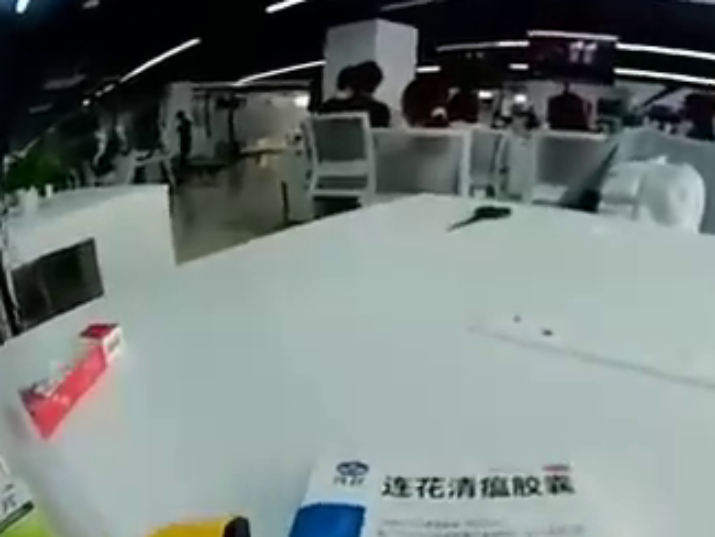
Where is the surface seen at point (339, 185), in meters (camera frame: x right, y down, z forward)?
(-0.122, -0.498, 2.834)

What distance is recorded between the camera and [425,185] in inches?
76.69

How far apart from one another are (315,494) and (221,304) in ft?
1.136

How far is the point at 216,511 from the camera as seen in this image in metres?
0.212

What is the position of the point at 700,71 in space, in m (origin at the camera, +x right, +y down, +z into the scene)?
(3.634, -2.434, 3.922)

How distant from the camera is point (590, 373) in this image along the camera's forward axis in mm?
298

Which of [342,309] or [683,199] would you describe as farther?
[683,199]

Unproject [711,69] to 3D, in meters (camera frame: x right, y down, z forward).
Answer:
(3.744, -2.470, 3.839)

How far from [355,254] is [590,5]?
17.283ft

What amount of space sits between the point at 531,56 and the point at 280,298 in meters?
3.074

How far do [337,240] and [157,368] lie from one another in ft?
1.288

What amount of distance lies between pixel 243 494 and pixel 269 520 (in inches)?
1.03

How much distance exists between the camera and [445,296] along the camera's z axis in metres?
0.465

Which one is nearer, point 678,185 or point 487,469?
point 487,469

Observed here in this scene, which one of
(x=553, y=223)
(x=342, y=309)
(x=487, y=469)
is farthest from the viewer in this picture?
(x=553, y=223)

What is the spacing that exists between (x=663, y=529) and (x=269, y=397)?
255 millimetres

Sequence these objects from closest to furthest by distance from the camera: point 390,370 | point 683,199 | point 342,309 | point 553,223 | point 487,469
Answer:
point 487,469
point 390,370
point 342,309
point 553,223
point 683,199

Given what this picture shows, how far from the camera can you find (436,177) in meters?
1.904

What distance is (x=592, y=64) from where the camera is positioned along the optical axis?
266.6 centimetres

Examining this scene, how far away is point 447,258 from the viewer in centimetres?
58.9

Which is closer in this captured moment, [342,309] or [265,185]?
[342,309]

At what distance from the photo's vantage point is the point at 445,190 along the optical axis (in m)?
1.900

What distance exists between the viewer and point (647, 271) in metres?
0.502
